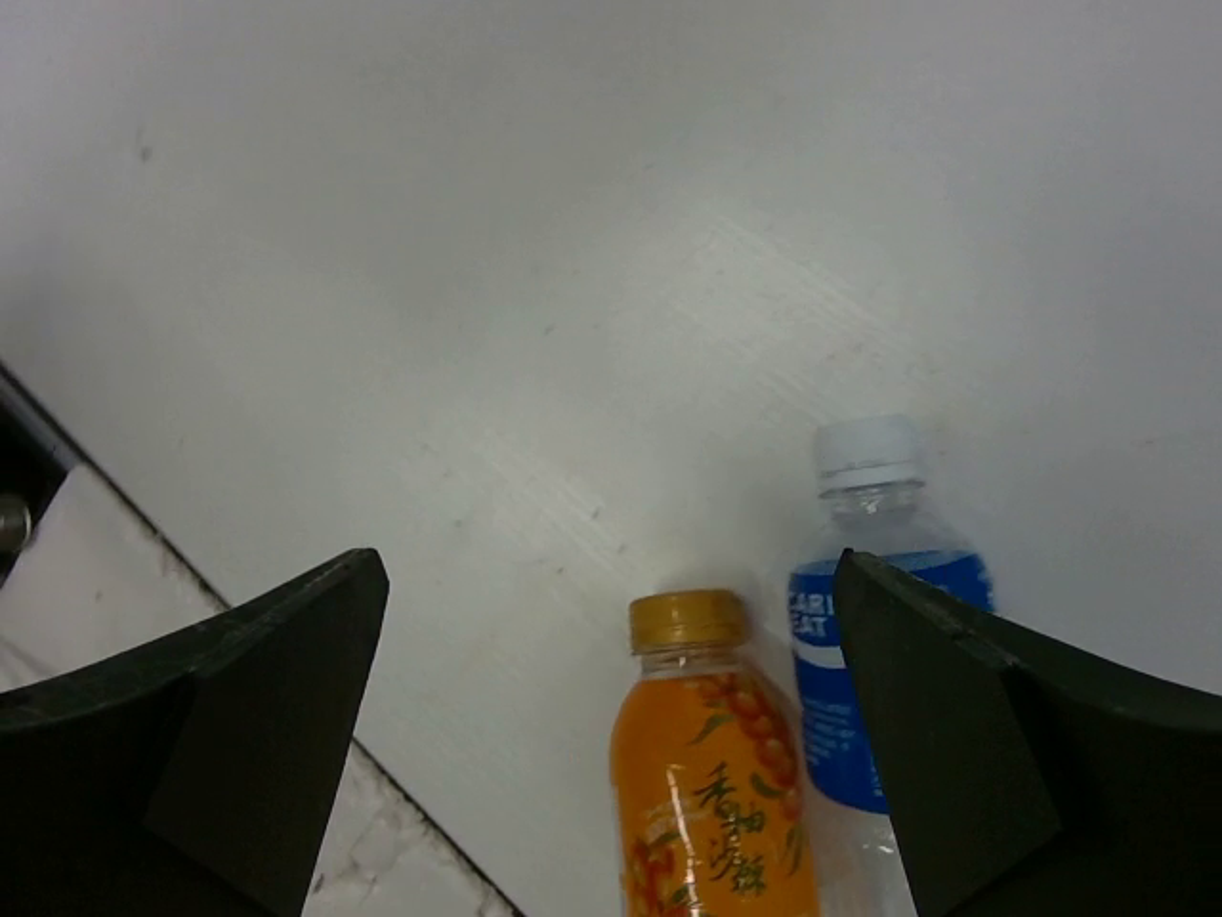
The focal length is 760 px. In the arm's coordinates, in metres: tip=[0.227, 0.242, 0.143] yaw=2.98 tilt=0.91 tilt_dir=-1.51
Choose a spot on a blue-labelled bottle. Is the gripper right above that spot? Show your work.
Blue-labelled bottle: pixel (871, 482)
Spot straight below the gripper: (713, 520)
Error right in the image ≈ 0.054 m
Error up in the image ≈ 0.014 m
Image right, in the arm's axes = (cos(yaw), sin(yaw)) = (cos(2.98), sin(2.98)) = (-0.987, 0.161)
Image up, in the arm's axes = (-sin(yaw), cos(yaw)) = (-0.161, -0.987)
Move = error right · image right + error up · image up = 0.054 · (-0.987, 0.161) + 0.014 · (-0.161, -0.987) = (-0.056, -0.005) m
Goal = tip + move = (0.227, 0.242) + (-0.056, -0.005) = (0.171, 0.237) m
Distance to move = √((-0.056)² + (-0.005)²) = 0.056 m
Lined up (within 0.02 m)? 0.056 ≥ 0.02, so no
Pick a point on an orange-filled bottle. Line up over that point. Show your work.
Orange-filled bottle: pixel (707, 778)
Spot straight below the gripper: (713, 520)
Error right in the image ≈ 0.005 m
Error up in the image ≈ -0.076 m
Image right, in the arm's axes = (cos(yaw), sin(yaw)) = (cos(2.98), sin(2.98)) = (-0.987, 0.161)
Image up, in the arm's axes = (-sin(yaw), cos(yaw)) = (-0.161, -0.987)
Move = error right · image right + error up · image up = 0.005 · (-0.987, 0.161) + (-0.076) · (-0.161, -0.987) = (0.007, 0.076) m
Goal = tip + move = (0.227, 0.242) + (0.007, 0.076) = (0.234, 0.318) m
Distance to move = √(0.007² + 0.076²) = 0.076 m
Lined up before the move (within 0.02 m)? 0.076 ≥ 0.02, so no
